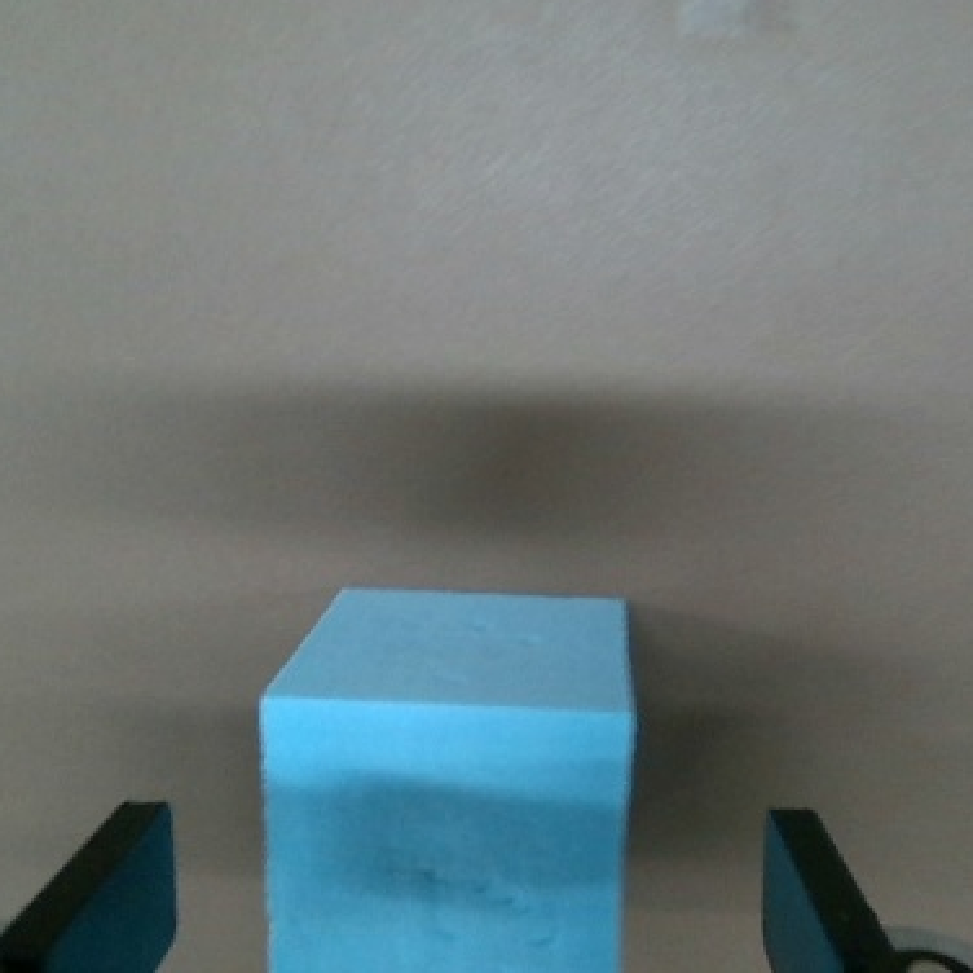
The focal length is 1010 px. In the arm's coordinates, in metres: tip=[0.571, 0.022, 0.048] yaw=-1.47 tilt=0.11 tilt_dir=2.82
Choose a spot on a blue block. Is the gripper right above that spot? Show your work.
Blue block: pixel (454, 839)
Going straight down, the gripper lands at: (473, 827)
Error right in the image ≈ -0.002 m
Error up in the image ≈ 0.002 m
Image right, in the arm's axes = (cos(yaw), sin(yaw)) = (cos(-1.47), sin(-1.47)) = (0.101, -0.995)
Image up, in the arm's axes = (-sin(yaw), cos(yaw)) = (0.995, 0.101)
Move = error right × image right + error up × image up = -0.002 × (0.101, -0.995) + 0.002 × (0.995, 0.101) = (0.002, 0.002) m
Target = tip + move = (0.571, 0.022) + (0.002, 0.002) = (0.573, 0.024) m
Length of the move = √(0.002² + 0.002²) = 0.003 m
Lined up (within 0.02 m)? 0.003 < 0.02, so yes
